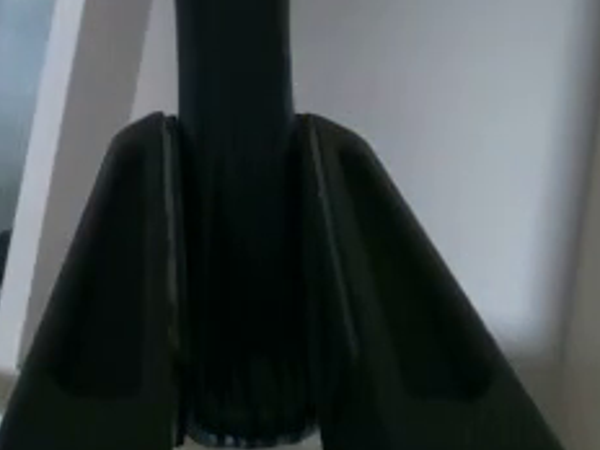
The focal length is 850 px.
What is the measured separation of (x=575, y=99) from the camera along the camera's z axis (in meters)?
0.574

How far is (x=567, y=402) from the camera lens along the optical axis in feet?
1.814

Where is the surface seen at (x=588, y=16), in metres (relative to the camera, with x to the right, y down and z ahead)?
(0.181, -0.134, 0.569)

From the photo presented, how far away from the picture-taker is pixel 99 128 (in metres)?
0.542

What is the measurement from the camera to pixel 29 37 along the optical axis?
3.204 feet

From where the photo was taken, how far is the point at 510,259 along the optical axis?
1.924ft

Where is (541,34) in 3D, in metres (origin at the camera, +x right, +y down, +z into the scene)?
(0.153, -0.124, 0.573)

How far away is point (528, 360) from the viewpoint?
1.902 ft

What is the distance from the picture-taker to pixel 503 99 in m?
0.580

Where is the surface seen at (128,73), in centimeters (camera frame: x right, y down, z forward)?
(-12.0, -10.5, 57.5)

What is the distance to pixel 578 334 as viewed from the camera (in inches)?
21.65

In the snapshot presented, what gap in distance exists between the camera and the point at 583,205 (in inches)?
22.70
